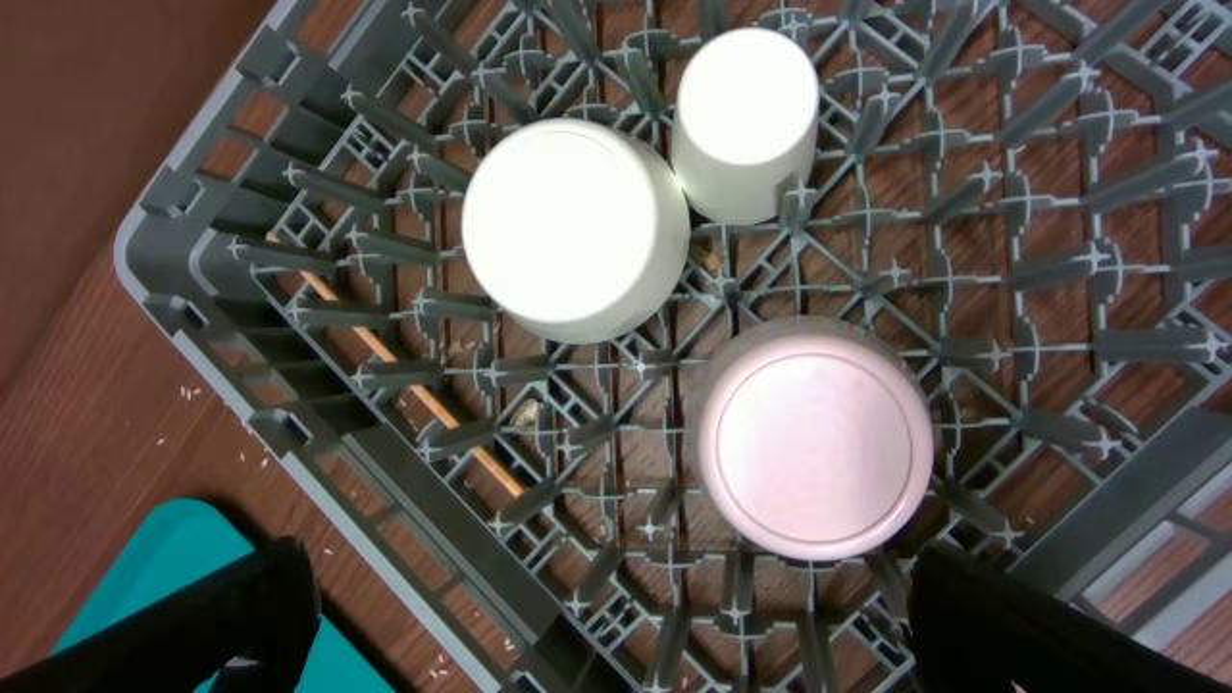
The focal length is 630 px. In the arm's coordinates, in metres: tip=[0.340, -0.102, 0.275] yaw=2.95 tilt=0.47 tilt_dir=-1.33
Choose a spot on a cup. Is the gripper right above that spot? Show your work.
Cup: at (574, 210)
Where the gripper would land: (699, 418)
Offset right in the picture ≈ -0.059 m
Offset up in the picture ≈ 0.096 m
Picture right, in the arm's axes = (cos(yaw), sin(yaw)) = (cos(2.95), sin(2.95)) = (-0.982, 0.190)
Picture up, in the arm's axes = (-sin(yaw), cos(yaw)) = (-0.190, -0.982)
Move = offset right × picture right + offset up × picture up = -0.059 × (-0.982, 0.190) + 0.096 × (-0.190, -0.982) = (0.040, -0.105) m
New position = tip + move = (0.340, -0.102) + (0.040, -0.105) = (0.380, -0.207) m
Length of the move = √(0.040² + (-0.105)²) = 0.112 m
Lined up (within 0.02 m)? 0.112 ≥ 0.02, so no
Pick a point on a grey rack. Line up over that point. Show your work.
Grey rack: at (272, 220)
Where the gripper would land: (699, 418)
Offset right in the picture ≈ -0.294 m
Offset up in the picture ≈ 0.114 m
Picture right, in the arm's axes = (cos(yaw), sin(yaw)) = (cos(2.95), sin(2.95)) = (-0.982, 0.190)
Picture up, in the arm's axes = (-sin(yaw), cos(yaw)) = (-0.190, -0.982)
Move = offset right × picture right + offset up × picture up = -0.294 × (-0.982, 0.190) + 0.114 × (-0.190, -0.982) = (0.267, -0.168) m
New position = tip + move = (0.340, -0.102) + (0.267, -0.168) = (0.607, -0.270) m
Length of the move = √(0.267² + (-0.168)²) = 0.315 m
Already lined up (within 0.02 m)? 0.315 ≥ 0.02, so no
